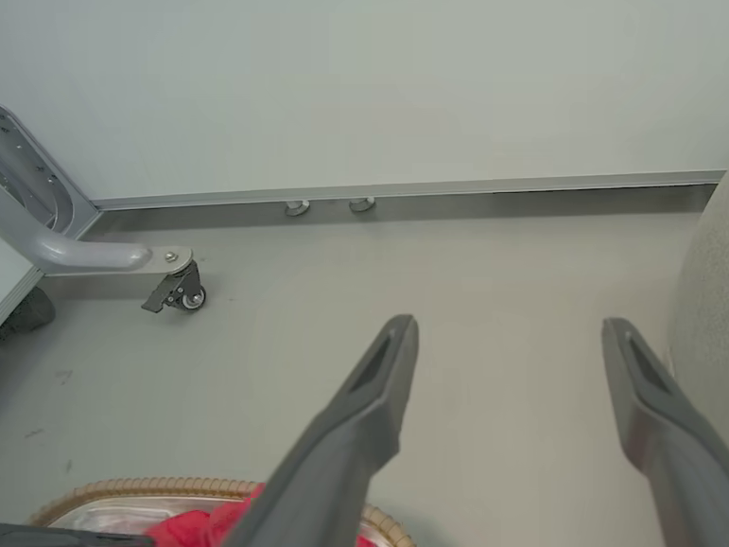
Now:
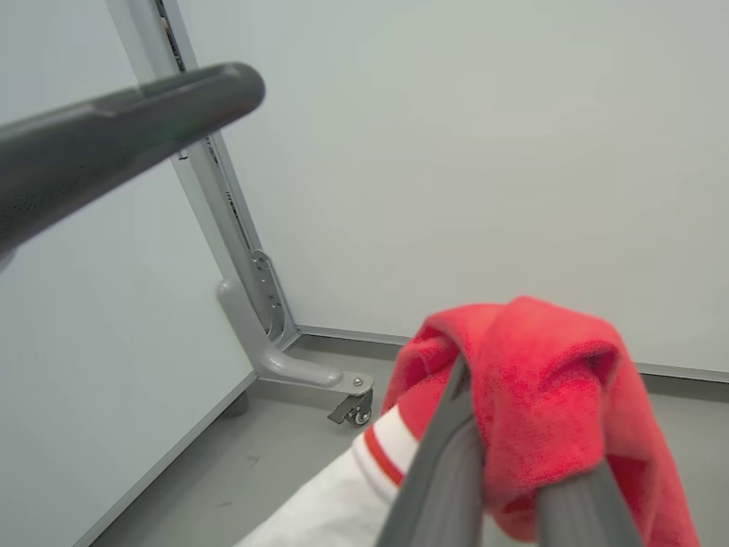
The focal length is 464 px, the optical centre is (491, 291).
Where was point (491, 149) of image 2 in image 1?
out of view
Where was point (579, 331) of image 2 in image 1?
moved
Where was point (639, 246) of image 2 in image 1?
[496, 5]
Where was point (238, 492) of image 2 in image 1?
[50, 416]
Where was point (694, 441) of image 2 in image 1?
[593, 261]
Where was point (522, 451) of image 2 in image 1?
moved
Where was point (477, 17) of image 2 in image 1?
out of view
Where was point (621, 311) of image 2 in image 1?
[490, 111]
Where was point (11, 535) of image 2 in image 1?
out of view
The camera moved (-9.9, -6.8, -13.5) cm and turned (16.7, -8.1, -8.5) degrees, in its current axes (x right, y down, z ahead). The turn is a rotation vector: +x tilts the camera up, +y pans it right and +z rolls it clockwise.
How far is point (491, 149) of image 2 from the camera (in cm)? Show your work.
In image 1: out of view, so can't triangulate
Depth by eye: about 61.2 cm
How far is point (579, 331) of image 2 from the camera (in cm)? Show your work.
In image 1: it moved, so can't triangulate
Depth by eye: about 8.2 cm
